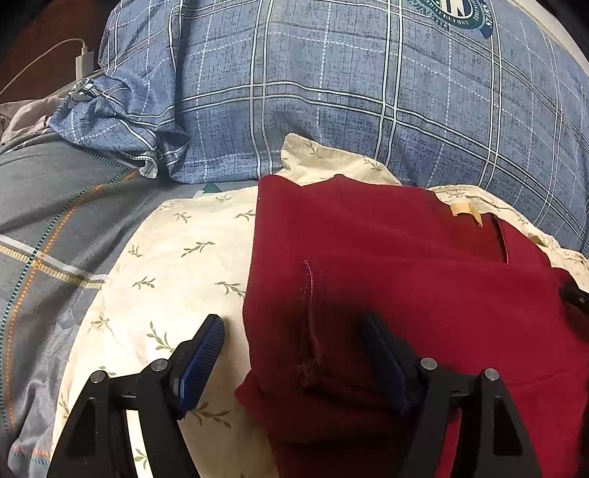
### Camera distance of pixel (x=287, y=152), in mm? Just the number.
257

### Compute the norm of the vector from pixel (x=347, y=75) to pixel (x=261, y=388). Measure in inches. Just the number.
11.1

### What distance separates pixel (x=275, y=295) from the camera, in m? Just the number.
0.116

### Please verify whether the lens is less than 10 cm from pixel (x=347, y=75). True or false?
False

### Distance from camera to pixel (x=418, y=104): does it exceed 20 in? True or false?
False

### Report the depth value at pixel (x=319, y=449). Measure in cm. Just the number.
7.6

